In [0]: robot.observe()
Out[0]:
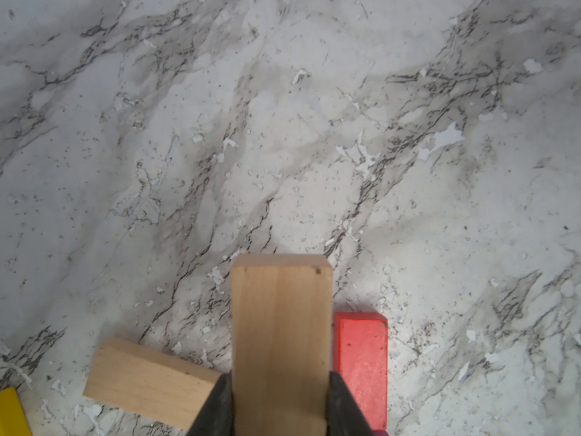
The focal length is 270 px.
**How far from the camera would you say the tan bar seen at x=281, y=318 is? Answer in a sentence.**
The distance from the camera to the tan bar seen at x=281, y=318 is 7.5 cm.

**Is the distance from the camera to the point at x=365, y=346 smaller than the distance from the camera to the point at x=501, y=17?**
yes

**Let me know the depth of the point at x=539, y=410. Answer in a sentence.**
The point at x=539, y=410 is at a depth of 18.0 cm.

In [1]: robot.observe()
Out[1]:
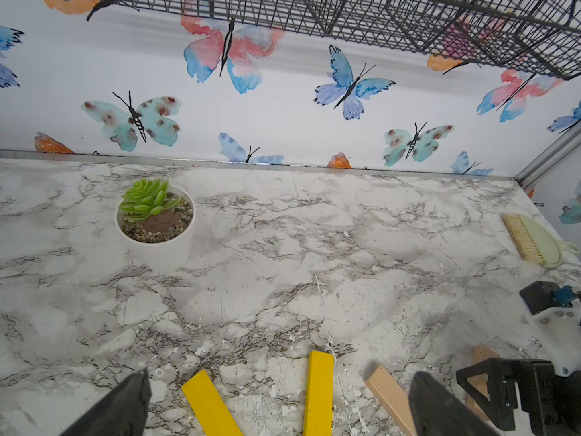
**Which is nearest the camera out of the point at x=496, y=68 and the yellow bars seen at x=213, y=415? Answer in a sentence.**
Between the yellow bars seen at x=213, y=415 and the point at x=496, y=68, the nearer to the camera turns out to be the yellow bars seen at x=213, y=415.

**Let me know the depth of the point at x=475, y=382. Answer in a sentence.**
The camera is separated from the point at x=475, y=382 by 32.5 cm.

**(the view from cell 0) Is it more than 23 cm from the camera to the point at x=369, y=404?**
no

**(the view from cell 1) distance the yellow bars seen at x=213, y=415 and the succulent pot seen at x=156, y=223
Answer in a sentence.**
The 3D distance between the yellow bars seen at x=213, y=415 and the succulent pot seen at x=156, y=223 comes to 21.2 cm.

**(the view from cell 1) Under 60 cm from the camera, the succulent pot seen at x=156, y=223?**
yes

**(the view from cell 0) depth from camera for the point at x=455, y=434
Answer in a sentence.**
Looking through the camera, the point at x=455, y=434 is about 17.4 cm away.

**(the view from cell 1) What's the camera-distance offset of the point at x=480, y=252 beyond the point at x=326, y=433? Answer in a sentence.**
Depth-wise, the point at x=480, y=252 exceeds the point at x=326, y=433 by 24.4 cm.

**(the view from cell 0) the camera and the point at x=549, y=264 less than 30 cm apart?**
yes

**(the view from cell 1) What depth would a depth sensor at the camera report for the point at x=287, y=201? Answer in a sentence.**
Along the camera's viewing axis, the point at x=287, y=201 is 49.9 cm out.

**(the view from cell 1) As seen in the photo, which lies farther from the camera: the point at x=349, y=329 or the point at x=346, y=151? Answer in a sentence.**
Ranking the point at x=349, y=329 and the point at x=346, y=151 by depth, the farther comes out as the point at x=346, y=151.

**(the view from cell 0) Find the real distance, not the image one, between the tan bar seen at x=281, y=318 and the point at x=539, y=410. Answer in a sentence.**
The tan bar seen at x=281, y=318 and the point at x=539, y=410 sit about 21.4 cm from each other.

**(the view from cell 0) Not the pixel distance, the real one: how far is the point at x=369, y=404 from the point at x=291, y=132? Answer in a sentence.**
The vector from the point at x=369, y=404 to the point at x=291, y=132 has a length of 16.0 cm.

